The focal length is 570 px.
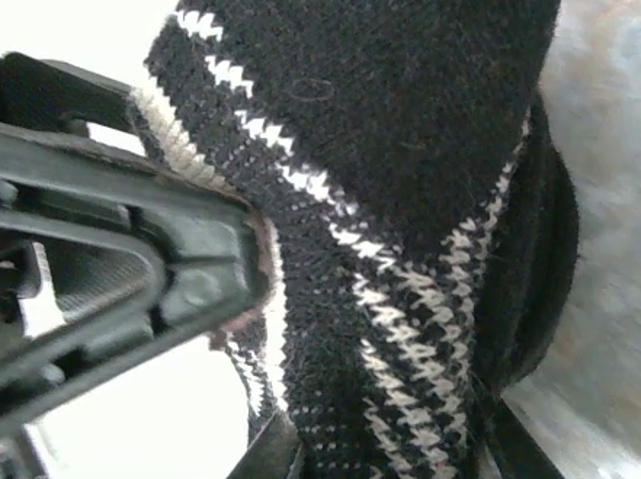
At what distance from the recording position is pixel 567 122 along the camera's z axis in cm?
9.1

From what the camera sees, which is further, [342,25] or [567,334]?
[567,334]

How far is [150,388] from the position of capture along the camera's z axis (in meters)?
0.249

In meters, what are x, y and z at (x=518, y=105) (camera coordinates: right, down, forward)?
(0.023, -0.015, 0.062)

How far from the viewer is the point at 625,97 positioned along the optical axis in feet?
0.272

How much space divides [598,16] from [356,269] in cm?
5.9

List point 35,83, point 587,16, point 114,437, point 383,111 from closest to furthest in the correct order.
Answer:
point 383,111
point 587,16
point 35,83
point 114,437

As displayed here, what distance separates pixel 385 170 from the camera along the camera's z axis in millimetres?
61

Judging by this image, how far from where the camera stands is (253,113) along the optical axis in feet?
0.214

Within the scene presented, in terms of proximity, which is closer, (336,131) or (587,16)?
(336,131)

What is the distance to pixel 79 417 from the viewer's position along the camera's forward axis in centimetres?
33.7

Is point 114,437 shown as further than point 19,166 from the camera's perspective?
Yes

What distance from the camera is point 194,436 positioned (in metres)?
0.222

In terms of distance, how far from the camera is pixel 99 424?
0.311 meters

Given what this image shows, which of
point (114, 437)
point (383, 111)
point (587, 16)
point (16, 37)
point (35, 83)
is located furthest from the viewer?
point (16, 37)

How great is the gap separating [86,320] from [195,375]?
0.447 ft

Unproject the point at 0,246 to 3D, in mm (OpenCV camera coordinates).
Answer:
(-75, 1, 141)

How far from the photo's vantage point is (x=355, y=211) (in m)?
0.062

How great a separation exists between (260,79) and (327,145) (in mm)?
11

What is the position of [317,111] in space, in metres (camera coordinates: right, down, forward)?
(0.000, -0.014, 0.062)

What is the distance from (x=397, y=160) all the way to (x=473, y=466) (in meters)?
0.040
